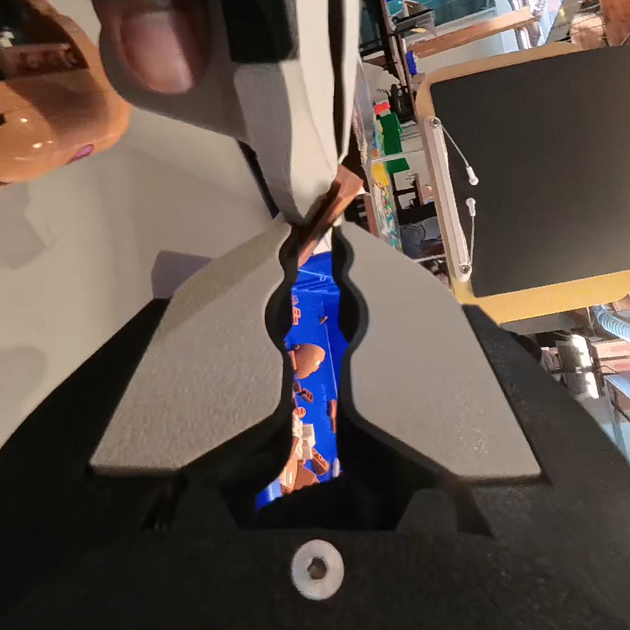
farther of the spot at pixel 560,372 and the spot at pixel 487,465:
the spot at pixel 560,372
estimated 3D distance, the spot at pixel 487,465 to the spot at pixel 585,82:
66.5 centimetres
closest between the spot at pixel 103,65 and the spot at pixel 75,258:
the spot at pixel 103,65
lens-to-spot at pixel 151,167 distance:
25.3 centimetres
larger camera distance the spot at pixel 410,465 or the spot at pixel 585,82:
the spot at pixel 585,82
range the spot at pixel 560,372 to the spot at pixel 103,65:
184.5 centimetres
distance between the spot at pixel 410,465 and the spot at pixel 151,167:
24.1 centimetres
